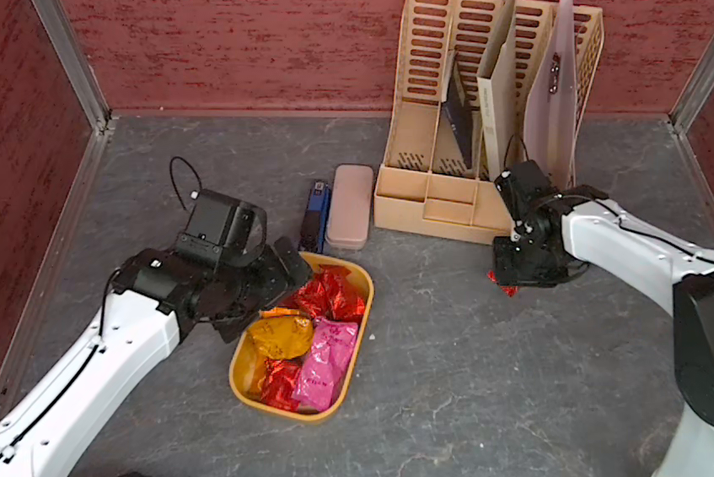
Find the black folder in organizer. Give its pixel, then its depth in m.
(460, 111), 1.040 m
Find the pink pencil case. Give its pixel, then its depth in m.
(351, 197), 1.080 m
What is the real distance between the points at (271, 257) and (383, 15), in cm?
55.0
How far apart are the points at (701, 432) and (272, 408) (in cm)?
50.5
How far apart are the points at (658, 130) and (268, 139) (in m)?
0.781
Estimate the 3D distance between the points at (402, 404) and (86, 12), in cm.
85.1
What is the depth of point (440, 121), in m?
1.084
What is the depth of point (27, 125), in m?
1.013
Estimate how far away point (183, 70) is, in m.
1.188
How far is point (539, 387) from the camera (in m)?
0.892
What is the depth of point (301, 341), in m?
0.872
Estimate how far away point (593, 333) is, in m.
0.953
